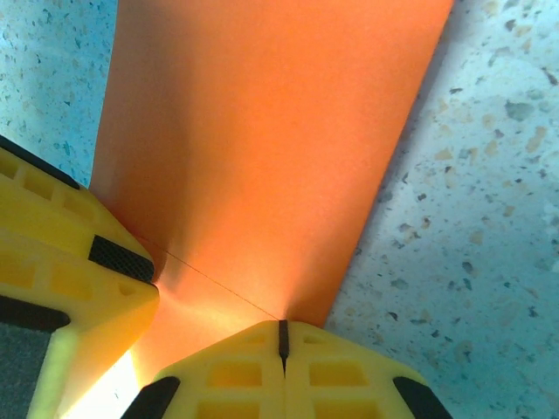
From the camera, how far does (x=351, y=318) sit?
87mm

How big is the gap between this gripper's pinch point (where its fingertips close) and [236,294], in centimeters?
2.0

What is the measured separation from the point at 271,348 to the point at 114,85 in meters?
0.095

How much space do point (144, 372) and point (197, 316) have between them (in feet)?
0.124

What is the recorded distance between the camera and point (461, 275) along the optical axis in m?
0.074

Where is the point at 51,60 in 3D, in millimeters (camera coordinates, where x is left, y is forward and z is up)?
(82, 121, 55)

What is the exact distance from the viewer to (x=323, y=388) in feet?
0.191

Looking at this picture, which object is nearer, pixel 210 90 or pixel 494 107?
pixel 494 107

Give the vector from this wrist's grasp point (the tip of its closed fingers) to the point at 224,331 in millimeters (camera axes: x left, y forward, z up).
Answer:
(19, 12, -2)

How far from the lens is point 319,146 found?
83 mm

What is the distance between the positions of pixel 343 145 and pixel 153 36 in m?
0.067

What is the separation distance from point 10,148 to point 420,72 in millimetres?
111

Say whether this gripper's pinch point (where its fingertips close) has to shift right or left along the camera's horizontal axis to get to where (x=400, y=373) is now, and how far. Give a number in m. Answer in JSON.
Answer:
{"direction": "right", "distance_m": 0.021}

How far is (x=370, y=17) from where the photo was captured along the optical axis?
73 millimetres

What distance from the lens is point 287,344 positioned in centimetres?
7.5

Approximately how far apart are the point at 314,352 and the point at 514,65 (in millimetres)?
69

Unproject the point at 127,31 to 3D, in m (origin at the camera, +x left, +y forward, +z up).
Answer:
(0.047, 0.104, 0.056)

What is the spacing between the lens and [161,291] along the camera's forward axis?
0.114m

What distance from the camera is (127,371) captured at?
0.422 ft

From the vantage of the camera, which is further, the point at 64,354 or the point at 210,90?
the point at 210,90

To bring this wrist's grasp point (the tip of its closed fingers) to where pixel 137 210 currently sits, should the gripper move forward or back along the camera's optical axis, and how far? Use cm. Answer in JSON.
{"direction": "forward", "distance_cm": 2.0}

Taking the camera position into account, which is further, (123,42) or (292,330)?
(123,42)

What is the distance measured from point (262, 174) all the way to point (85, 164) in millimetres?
72

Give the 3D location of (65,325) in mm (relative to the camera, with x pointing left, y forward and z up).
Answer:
(42, 65, -22)

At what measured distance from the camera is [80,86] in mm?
117
